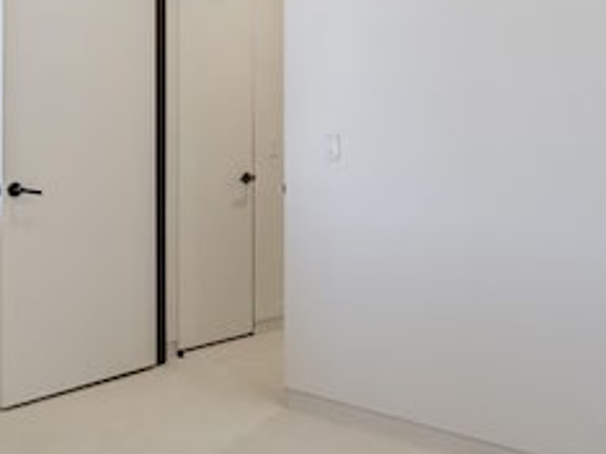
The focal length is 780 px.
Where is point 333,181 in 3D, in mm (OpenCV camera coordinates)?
(121, -197, 3257)

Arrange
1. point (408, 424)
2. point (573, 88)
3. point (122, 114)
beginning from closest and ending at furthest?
point (573, 88)
point (408, 424)
point (122, 114)

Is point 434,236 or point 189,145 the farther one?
point 189,145

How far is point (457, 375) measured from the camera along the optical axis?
9.75 feet

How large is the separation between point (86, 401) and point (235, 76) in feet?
6.67

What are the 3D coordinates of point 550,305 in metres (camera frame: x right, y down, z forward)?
(0.82, 0.25, 2.73)

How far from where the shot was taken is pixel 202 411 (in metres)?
3.39

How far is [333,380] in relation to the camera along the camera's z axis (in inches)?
131

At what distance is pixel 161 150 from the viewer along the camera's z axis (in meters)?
4.01

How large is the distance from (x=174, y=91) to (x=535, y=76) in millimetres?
2057

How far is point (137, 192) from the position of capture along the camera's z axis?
3897 millimetres

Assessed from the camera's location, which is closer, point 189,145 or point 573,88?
point 573,88

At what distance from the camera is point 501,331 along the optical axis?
2846 mm

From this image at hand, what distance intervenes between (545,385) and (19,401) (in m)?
2.14

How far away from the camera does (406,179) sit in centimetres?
303

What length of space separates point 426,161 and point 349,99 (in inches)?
17.2

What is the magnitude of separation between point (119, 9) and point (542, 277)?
7.59ft

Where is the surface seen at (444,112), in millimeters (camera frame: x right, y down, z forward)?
(515, -431, 2895)

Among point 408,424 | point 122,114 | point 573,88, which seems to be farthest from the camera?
point 122,114

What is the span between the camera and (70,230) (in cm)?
357

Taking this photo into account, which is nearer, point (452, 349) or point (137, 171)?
point (452, 349)

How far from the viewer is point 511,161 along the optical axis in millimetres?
2755

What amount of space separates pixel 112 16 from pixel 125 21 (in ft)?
0.29
